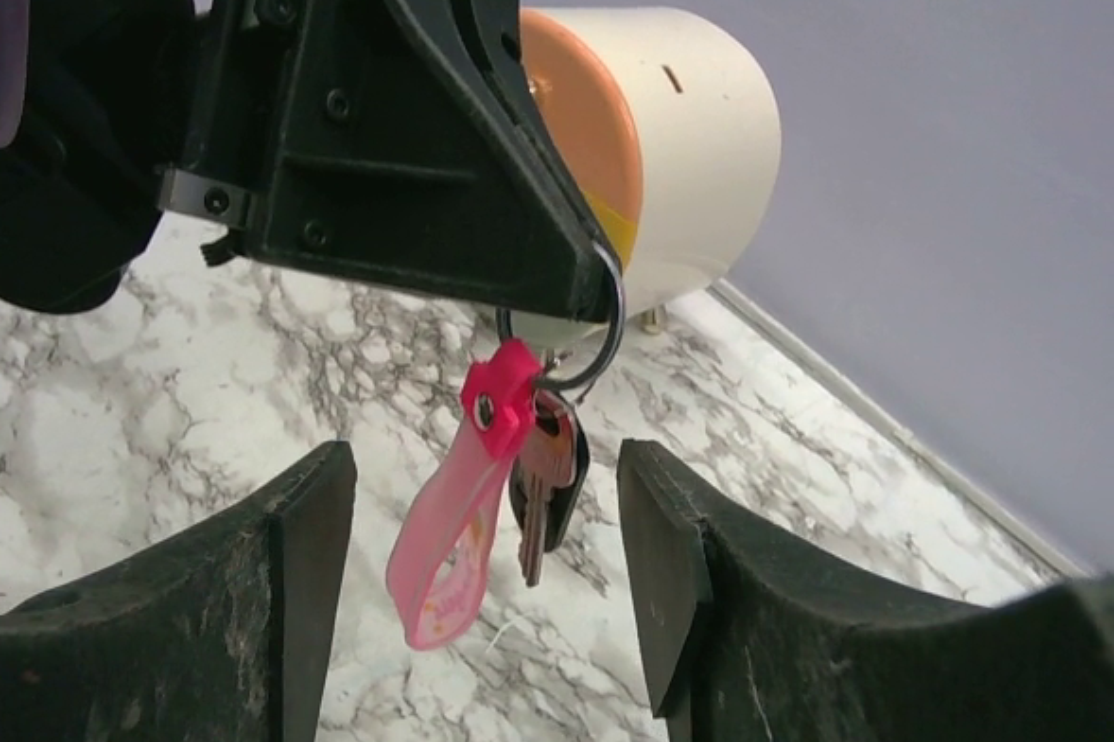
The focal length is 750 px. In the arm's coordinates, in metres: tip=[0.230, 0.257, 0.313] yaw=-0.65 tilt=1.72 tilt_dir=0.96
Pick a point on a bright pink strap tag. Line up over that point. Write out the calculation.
Bright pink strap tag: pixel (451, 529)
Going straight down, the gripper lands at: (480, 472)
Gap right in the picture ≈ -0.002 m
Gap up in the picture ≈ 0.002 m
Picture right, in the arm's axes = (cos(yaw), sin(yaw)) = (cos(-0.65), sin(-0.65)) = (0.796, -0.605)
Picture up, in the arm's axes = (-sin(yaw), cos(yaw)) = (0.605, 0.796)
Move = gap right × picture right + gap up × picture up = -0.002 × (0.796, -0.605) + 0.002 × (0.605, 0.796) = (0.000, 0.003) m
Target = tip + move = (0.230, 0.257) + (0.000, 0.003) = (0.230, 0.260) m
Length of the move = √(0.000² + 0.003²) = 0.003 m
Already lined up (within 0.02 m)? 0.003 < 0.02, so yes
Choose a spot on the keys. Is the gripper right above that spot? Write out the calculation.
Keys: pixel (551, 466)
Going straight down, the gripper lands at: (480, 472)
Gap right in the picture ≈ 0.016 m
Gap up in the picture ≈ 0.004 m
Picture right, in the arm's axes = (cos(yaw), sin(yaw)) = (cos(-0.65), sin(-0.65)) = (0.796, -0.605)
Picture up, in the arm's axes = (-sin(yaw), cos(yaw)) = (0.605, 0.796)
Move = gap right × picture right + gap up × picture up = 0.016 × (0.796, -0.605) + 0.004 × (0.605, 0.796) = (0.015, -0.006) m
Target = tip + move = (0.230, 0.257) + (0.015, -0.006) = (0.245, 0.251) m
Length of the move = √(0.015² + (-0.006)²) = 0.016 m
Lined up (within 0.02 m)? 0.016 < 0.02, so yes
